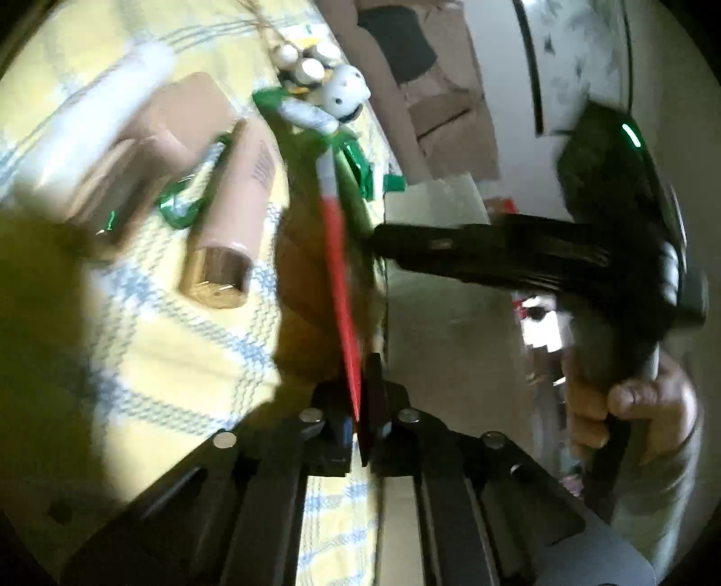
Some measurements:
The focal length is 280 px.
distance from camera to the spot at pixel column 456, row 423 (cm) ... 14.0
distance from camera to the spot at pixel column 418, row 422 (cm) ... 7.4
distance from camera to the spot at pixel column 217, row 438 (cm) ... 5.5
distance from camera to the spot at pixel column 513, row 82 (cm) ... 112.4
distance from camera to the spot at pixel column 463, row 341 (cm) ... 16.4
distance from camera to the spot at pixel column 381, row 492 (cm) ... 13.1
